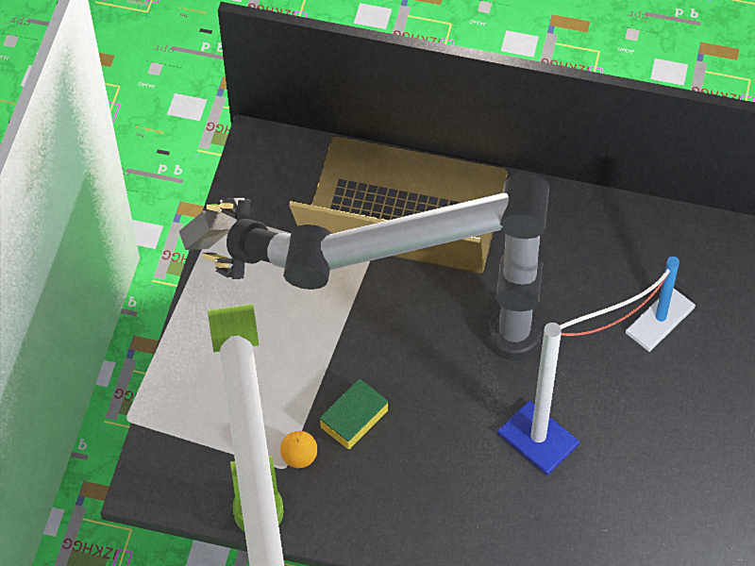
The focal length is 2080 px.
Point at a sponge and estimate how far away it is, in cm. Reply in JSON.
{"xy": [354, 413], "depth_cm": 354.3}
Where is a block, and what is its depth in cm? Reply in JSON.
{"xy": [205, 230], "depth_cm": 344.5}
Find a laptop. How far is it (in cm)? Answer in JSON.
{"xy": [399, 194], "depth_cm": 379.5}
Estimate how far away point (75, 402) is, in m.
4.226
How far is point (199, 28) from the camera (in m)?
4.826
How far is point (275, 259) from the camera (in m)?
3.324
